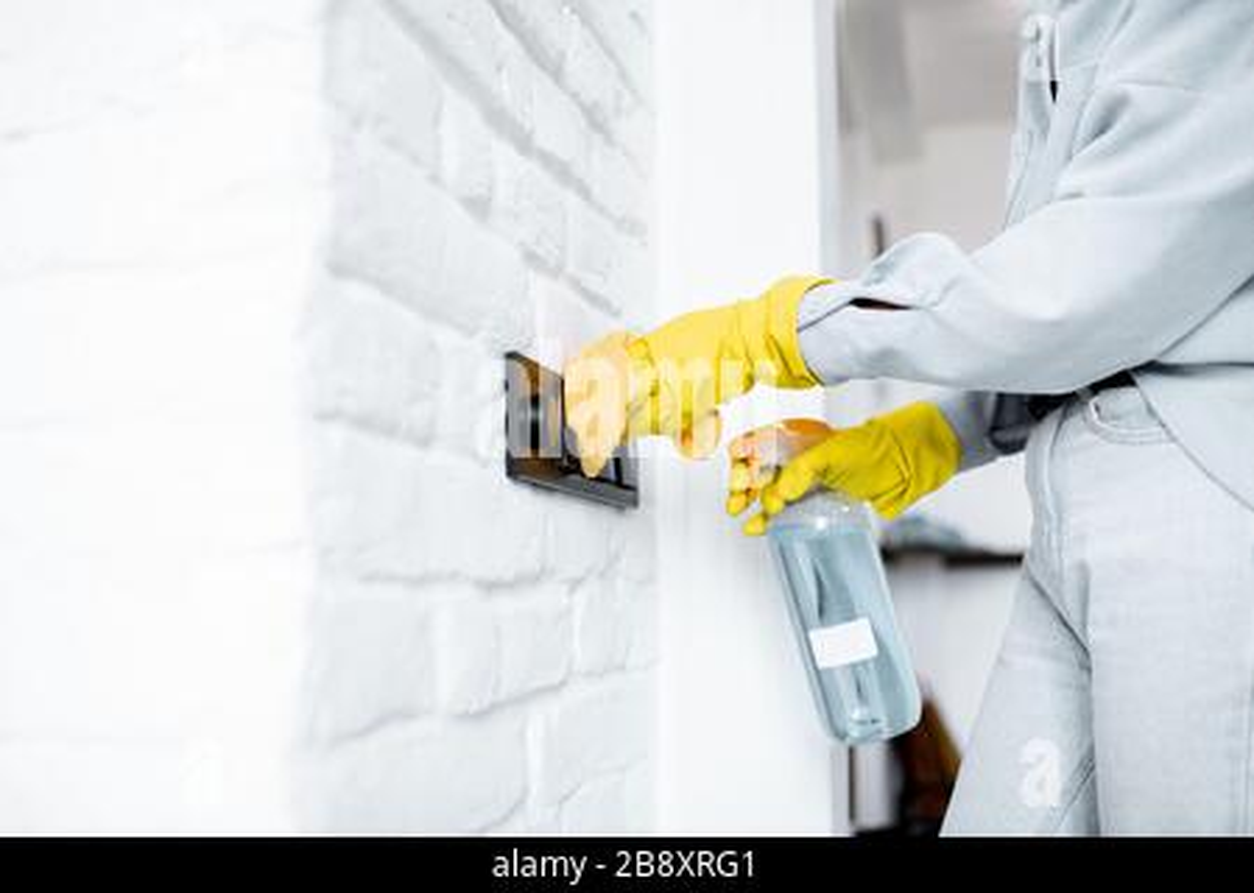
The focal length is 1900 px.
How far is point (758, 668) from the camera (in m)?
1.595
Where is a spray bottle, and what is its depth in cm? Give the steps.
Location: (844, 615)
Endpoints: (786, 422), (878, 740)
Size in the image = √((878 − 786)² + (740 − 422)²) = 331 px
Real size ≈ 25.6 cm
Depth = focal length × real size / size in the image = 1900 × 25.6 / 331 = 146.9 cm
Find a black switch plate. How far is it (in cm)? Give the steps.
Location: (557, 439)
Endpoints: (506, 355), (618, 506)
Size in the image = √((618 − 506)² + (506 − 355)²) = 188 px
Real size ≈ 13.4 cm
Depth = focal length × real size / size in the image = 1900 × 13.4 / 188 = 135.4 cm
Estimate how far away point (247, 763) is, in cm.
107.5
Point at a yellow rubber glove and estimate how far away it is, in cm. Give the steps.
Location: (682, 375)
Endpoints: (571, 425), (828, 280)
Size in the image = √((828 − 571)² + (425 − 280)²) = 295 px
Real size ≈ 21.6 cm
Depth = focal length × real size / size in the image = 1900 × 21.6 / 295 = 139.1 cm
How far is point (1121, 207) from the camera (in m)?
1.294
